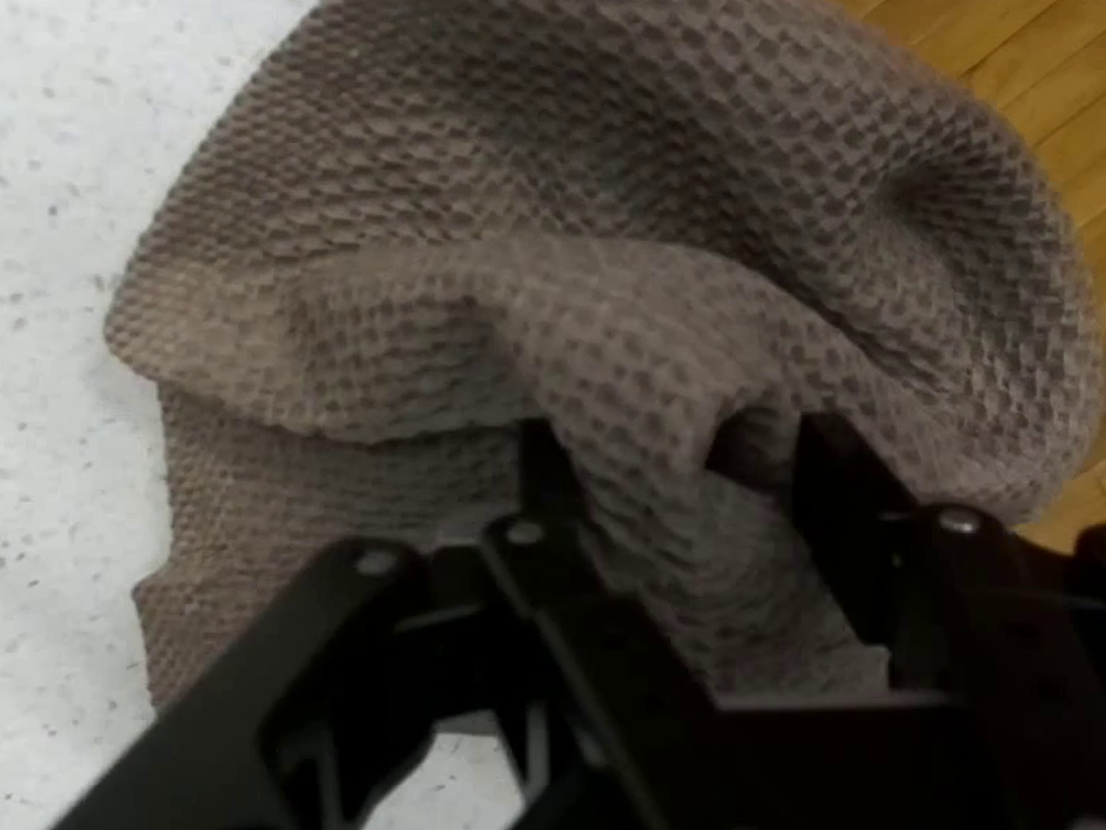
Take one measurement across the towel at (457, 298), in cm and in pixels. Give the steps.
Real size ≈ 17.4 cm
Edges: (110, 307), (1089, 282)
Size in pixels = √((1089 - 110)² + (307 - 282)²) = 979 px
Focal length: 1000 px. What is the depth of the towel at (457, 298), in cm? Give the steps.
Distance from the camera = focal length · real size / size in pixels = 1000 · 17.4 / 979 = 17.8 cm
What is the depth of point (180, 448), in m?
0.203
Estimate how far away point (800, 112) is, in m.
0.150
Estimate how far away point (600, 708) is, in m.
0.087
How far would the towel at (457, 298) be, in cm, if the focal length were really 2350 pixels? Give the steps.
Distance from the camera = focal length · real size / size in pixels = 2350 · 17.4 / 979 = 41.8 cm
